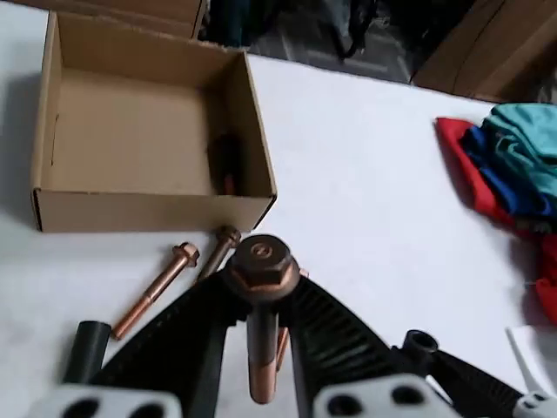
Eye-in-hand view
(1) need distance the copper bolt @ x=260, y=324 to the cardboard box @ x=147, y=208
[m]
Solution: About 0.160 m, straight-line.
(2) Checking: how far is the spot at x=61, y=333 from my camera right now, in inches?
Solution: Maybe 9.1 in.
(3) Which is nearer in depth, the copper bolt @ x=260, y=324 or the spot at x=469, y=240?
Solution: It looks like the copper bolt @ x=260, y=324 is nearer.
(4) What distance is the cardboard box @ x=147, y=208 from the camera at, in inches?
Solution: The camera is 10.1 in from the cardboard box @ x=147, y=208.
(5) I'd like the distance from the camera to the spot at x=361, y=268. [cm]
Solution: Its depth is about 34.4 cm.
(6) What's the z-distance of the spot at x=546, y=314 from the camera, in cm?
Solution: Around 40.7 cm.
